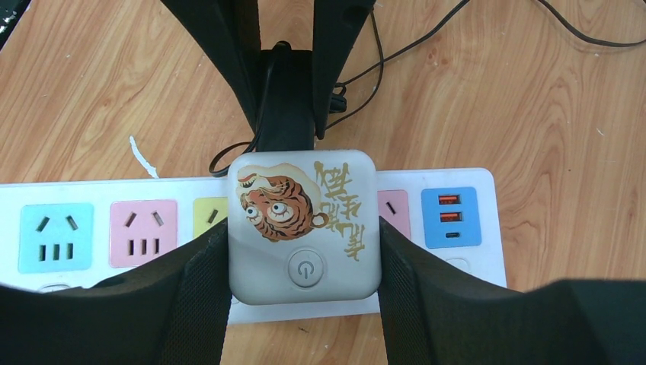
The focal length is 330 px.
To end up at the white glossy cube adapter, should the plug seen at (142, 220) be nudged left or right?
=> Right
Is the 10 cm opening of the gripper too small for the white glossy cube adapter? Return a boolean.
=> False
